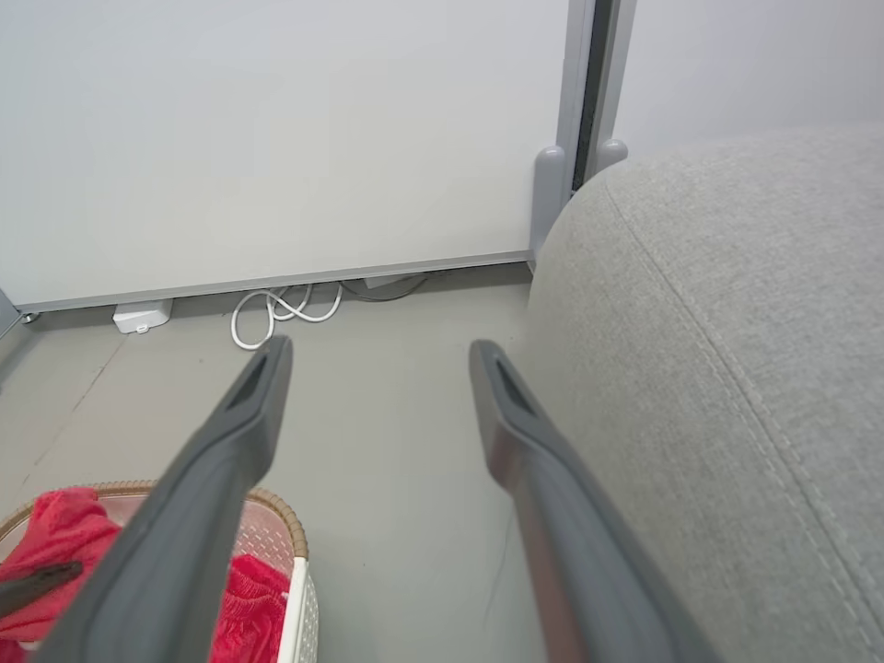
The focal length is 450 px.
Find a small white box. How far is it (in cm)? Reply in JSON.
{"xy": [140, 316], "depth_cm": 80.8}
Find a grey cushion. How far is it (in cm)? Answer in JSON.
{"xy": [750, 353], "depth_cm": 17.8}
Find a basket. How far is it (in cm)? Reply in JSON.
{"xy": [271, 535], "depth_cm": 38.8}
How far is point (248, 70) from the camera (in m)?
0.540
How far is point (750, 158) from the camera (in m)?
0.274
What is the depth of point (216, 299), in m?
0.854
